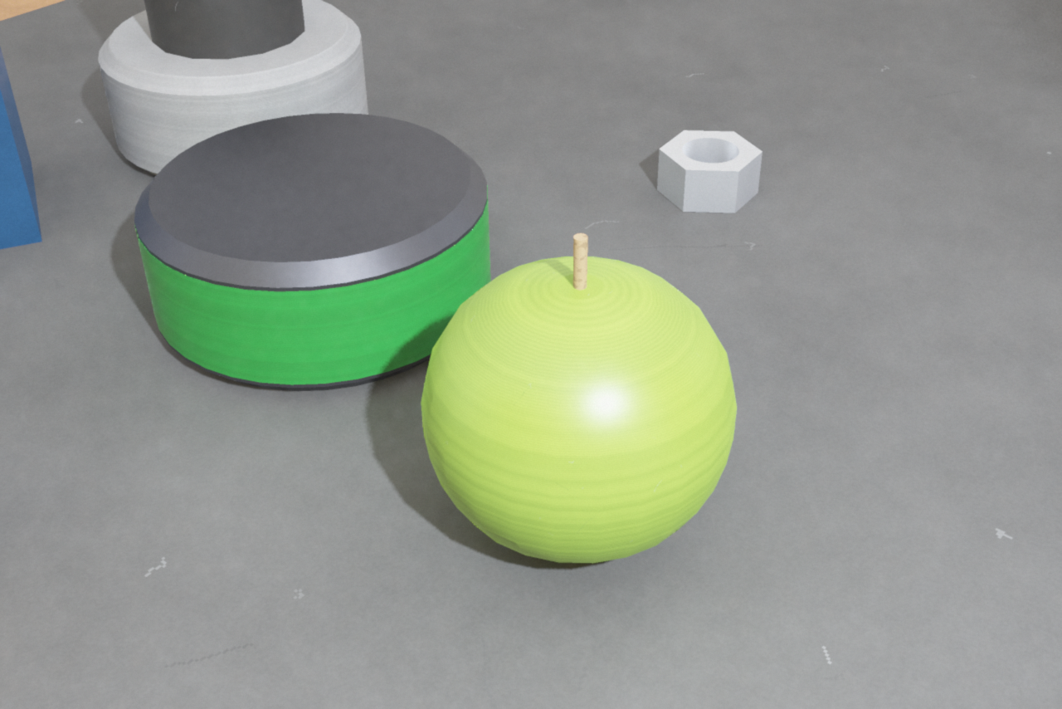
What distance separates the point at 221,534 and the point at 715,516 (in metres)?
0.10

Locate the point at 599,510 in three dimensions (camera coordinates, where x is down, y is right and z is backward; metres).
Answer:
(0.027, 0.012, -0.214)

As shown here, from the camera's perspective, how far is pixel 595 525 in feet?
0.71

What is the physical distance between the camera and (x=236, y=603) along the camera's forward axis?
0.773 ft

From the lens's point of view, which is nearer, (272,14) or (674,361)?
(674,361)

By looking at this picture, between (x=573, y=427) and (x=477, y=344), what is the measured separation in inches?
0.95

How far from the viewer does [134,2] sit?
505mm

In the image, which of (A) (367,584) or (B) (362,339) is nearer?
(A) (367,584)

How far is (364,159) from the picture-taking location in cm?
30.9

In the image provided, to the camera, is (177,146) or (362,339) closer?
(362,339)

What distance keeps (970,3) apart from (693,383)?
1.133 feet

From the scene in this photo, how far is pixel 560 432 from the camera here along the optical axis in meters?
0.21

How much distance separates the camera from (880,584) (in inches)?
9.38

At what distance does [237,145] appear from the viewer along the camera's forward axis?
31.7 cm

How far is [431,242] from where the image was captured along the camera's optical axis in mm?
280

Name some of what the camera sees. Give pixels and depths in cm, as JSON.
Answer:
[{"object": "nut", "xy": [708, 179], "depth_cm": 35.1}]

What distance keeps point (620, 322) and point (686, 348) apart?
0.01 meters

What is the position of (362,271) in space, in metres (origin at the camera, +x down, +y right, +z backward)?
(-0.018, -0.037, -0.272)
